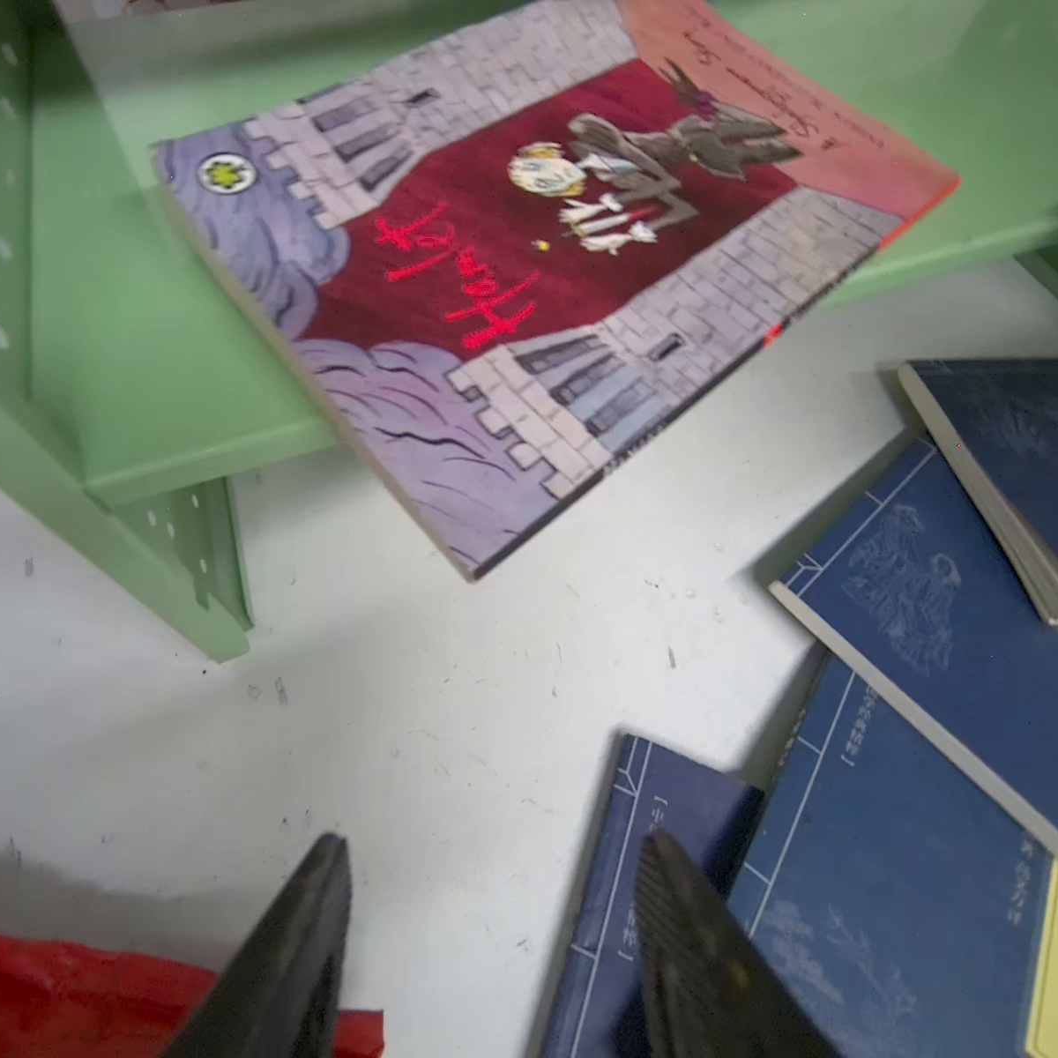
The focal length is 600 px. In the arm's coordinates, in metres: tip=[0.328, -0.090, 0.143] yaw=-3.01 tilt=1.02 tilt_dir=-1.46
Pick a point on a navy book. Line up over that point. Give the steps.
Navy book: at (939, 945)
Going straight down, the gripper lands at: (478, 880)
Offset right in the image ≈ 0.145 m
Offset up in the image ≈ -0.017 m
Image right, in the arm's axes = (cos(yaw), sin(yaw)) = (cos(-3.01), sin(-3.01)) = (-0.991, -0.131)
Image up, in the arm's axes = (-sin(yaw), cos(yaw)) = (0.131, -0.991)
Move = offset right · image right + offset up · image up = 0.145 · (-0.991, -0.131) + (-0.017) · (0.131, -0.991) = (-0.146, -0.002) m
Goal = tip + move = (0.328, -0.090) + (-0.146, -0.002) = (0.182, -0.092) m
Length of the move = √((-0.146)² + (-0.002)²) = 0.146 m
Lined up before the move (within 0.02 m)? 0.146 ≥ 0.02, so no
